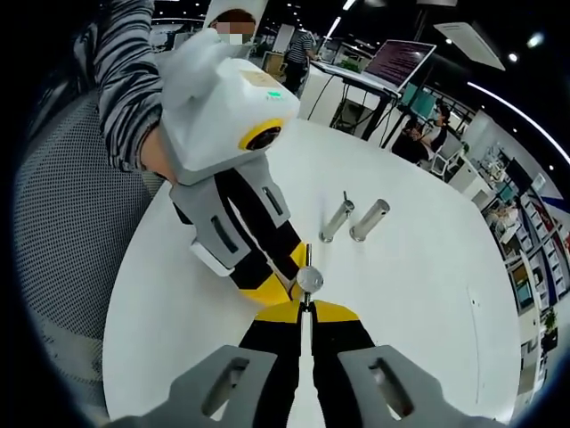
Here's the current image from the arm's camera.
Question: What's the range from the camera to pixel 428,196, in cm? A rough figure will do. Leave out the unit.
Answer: 43

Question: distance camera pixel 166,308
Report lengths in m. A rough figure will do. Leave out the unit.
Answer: 0.13

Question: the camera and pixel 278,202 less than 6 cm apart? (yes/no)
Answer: No

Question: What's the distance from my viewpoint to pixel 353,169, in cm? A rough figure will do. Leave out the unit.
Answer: 36

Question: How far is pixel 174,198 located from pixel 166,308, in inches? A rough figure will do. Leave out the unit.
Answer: 4

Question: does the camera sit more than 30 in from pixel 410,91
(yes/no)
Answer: Yes

